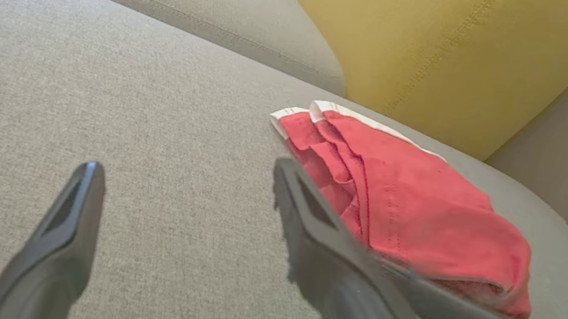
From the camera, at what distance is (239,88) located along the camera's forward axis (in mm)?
395

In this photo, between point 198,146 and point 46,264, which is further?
point 198,146

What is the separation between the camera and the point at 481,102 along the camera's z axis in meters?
0.830

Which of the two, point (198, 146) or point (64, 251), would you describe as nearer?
point (64, 251)

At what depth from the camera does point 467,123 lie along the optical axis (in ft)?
2.820

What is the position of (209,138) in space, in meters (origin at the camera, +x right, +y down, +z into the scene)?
(-0.053, -0.015, 0.303)

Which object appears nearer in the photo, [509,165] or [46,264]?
[46,264]

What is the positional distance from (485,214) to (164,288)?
21.3 centimetres

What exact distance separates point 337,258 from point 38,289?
0.170 feet

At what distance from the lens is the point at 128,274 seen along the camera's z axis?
194 millimetres

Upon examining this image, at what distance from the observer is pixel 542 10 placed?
737 mm

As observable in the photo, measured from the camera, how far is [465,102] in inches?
32.30

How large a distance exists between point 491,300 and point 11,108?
0.306 m

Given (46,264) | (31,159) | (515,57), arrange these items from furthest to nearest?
1. (515,57)
2. (31,159)
3. (46,264)

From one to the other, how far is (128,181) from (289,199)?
0.160 m

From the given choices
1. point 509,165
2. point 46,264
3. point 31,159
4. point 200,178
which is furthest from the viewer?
point 509,165

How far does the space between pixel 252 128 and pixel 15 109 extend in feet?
0.595

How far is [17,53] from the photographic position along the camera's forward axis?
0.812ft

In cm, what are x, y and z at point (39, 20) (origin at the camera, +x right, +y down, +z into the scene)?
(-18.6, -10.8, 29.4)

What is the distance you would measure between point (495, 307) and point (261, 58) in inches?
20.13

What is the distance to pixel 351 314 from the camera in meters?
0.073

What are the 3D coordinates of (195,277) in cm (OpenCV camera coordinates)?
(-4.5, 6.0, 21.6)

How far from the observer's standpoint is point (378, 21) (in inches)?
34.02
